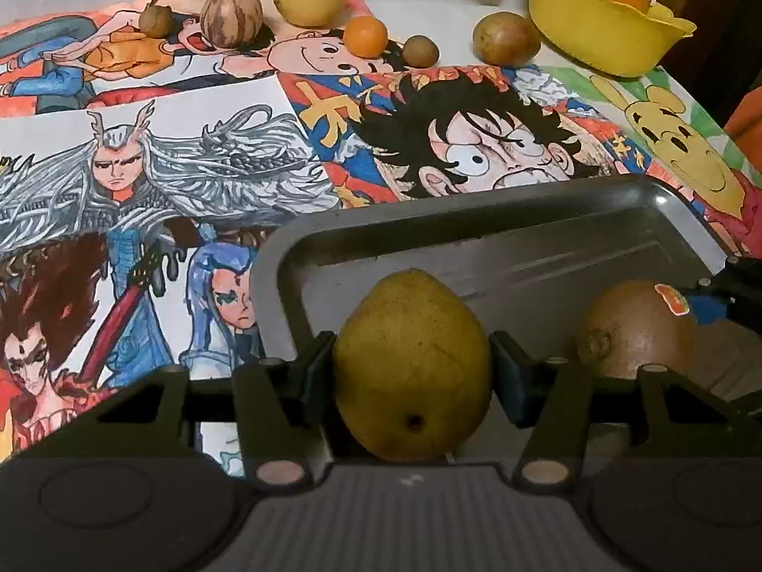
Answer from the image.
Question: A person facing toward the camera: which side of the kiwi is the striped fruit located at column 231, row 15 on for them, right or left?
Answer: right

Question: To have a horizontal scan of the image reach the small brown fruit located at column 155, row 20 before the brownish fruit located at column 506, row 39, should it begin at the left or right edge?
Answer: left

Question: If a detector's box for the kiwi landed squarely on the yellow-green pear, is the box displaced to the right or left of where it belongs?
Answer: left

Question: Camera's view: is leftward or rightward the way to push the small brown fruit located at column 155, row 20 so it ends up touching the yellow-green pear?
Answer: rightward

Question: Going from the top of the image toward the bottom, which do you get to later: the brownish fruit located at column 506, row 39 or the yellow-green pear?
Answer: the yellow-green pear

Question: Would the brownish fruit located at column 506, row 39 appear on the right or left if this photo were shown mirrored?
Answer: left

